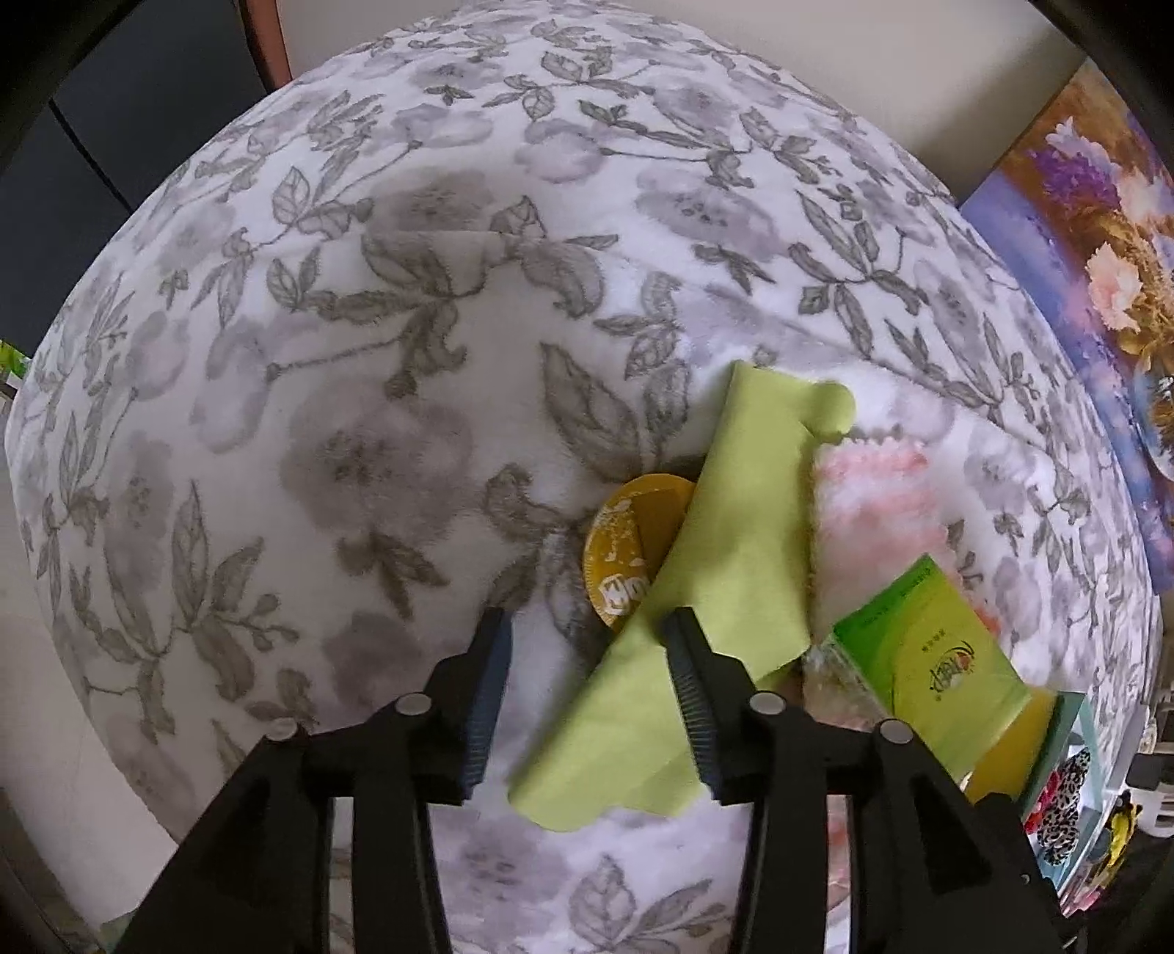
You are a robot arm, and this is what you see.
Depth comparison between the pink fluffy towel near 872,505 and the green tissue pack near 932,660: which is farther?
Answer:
The pink fluffy towel.
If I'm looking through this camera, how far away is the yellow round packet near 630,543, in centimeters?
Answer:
About 12.7 cm.
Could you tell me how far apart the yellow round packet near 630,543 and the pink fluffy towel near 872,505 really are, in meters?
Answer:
About 0.094 m.
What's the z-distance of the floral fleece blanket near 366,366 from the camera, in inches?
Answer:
About 5.7 in.
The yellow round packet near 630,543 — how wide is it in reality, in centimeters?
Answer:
About 2.3 cm.
